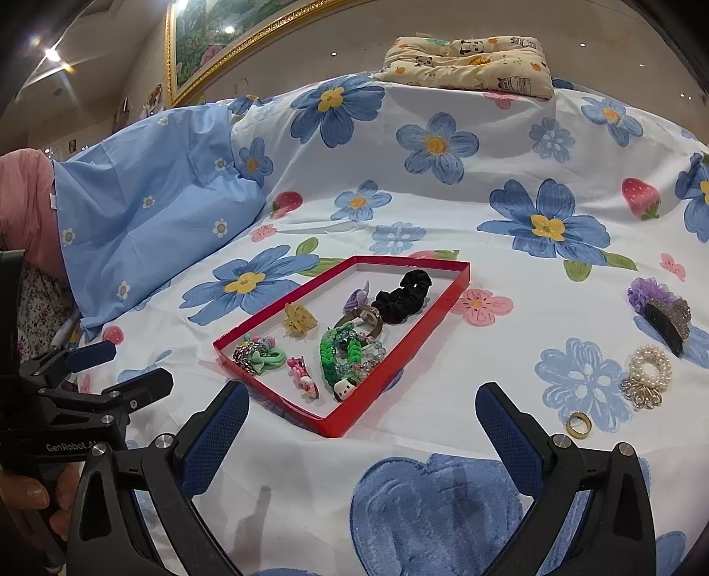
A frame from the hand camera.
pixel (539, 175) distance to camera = 44.7 cm
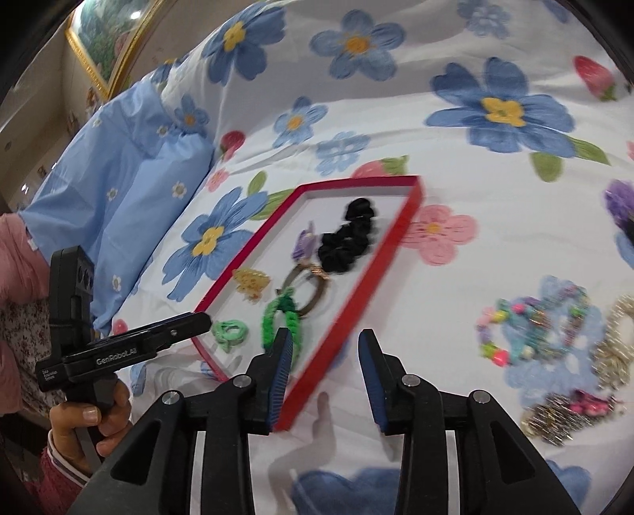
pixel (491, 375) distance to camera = 12.8 cm
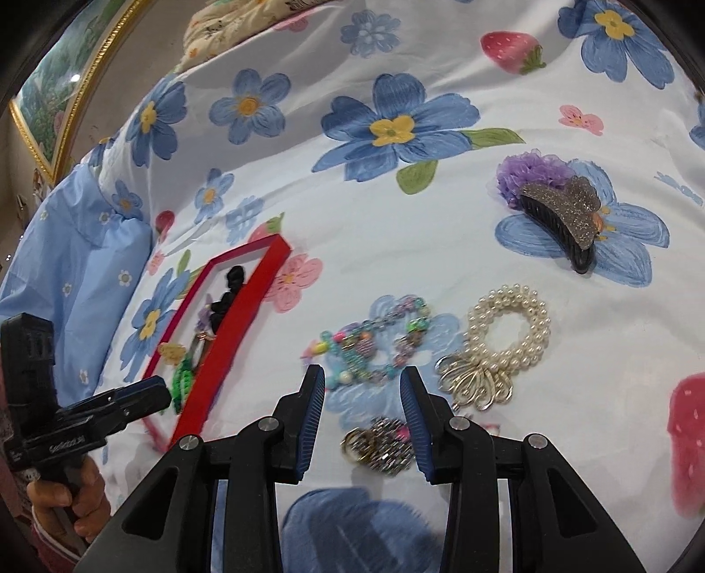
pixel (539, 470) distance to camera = 5.4 cm
